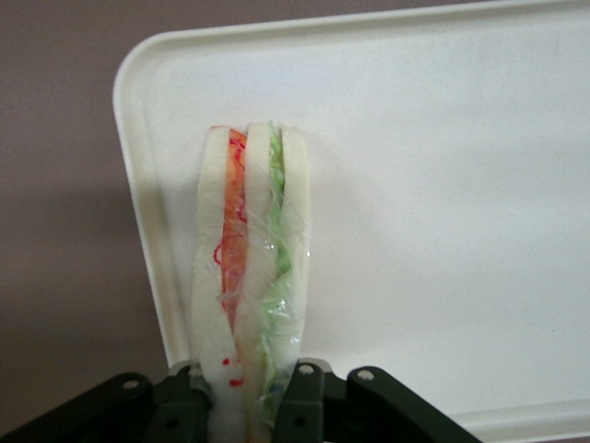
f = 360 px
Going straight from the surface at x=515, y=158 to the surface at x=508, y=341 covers 117 mm.
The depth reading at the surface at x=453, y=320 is 226 mm.
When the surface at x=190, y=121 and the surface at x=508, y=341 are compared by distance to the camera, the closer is the surface at x=190, y=121.
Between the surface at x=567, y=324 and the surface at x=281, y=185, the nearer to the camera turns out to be the surface at x=281, y=185.
